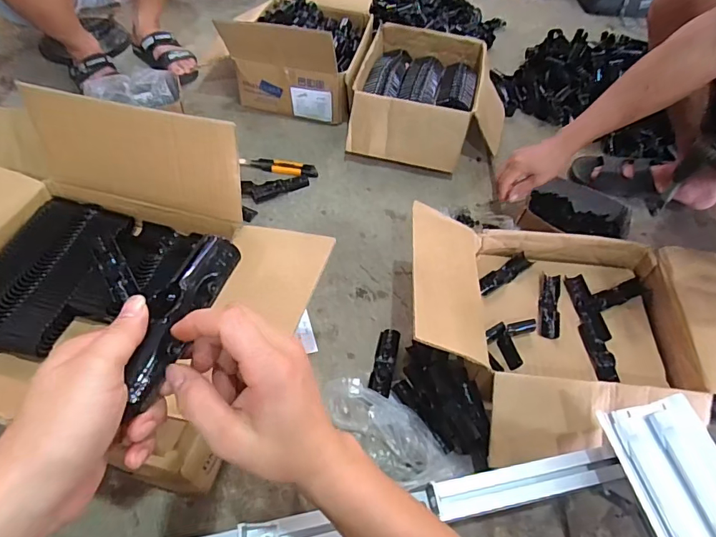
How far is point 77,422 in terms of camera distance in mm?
226

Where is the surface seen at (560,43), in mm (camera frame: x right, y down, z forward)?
(604, -670, 1367)

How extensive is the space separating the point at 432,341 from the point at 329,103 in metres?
0.752

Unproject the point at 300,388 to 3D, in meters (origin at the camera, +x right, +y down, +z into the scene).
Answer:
(-0.036, 0.075, 0.291)

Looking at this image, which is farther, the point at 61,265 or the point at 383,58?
the point at 383,58

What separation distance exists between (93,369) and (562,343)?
0.705 metres

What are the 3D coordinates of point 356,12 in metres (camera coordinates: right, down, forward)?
(-0.005, -0.720, 1.294)

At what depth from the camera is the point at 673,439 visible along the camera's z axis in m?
0.541

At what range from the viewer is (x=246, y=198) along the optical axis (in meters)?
1.009

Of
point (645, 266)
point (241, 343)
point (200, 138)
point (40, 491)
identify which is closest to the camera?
point (40, 491)

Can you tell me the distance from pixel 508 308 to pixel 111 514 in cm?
67.7

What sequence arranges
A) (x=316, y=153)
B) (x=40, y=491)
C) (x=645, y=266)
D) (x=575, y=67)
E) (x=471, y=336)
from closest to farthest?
(x=40, y=491) < (x=471, y=336) < (x=645, y=266) < (x=316, y=153) < (x=575, y=67)

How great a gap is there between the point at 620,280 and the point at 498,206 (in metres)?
0.306

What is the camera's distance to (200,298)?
0.321 meters

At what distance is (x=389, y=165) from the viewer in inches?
44.10

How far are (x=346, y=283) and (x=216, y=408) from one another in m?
0.637

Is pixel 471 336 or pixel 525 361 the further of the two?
pixel 525 361

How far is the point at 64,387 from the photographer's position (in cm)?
23.4

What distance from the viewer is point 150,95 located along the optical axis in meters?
1.066

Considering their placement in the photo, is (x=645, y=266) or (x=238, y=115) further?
(x=238, y=115)

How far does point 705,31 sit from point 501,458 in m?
0.719

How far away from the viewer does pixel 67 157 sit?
64.5 centimetres

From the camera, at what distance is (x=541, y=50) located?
1.374 m
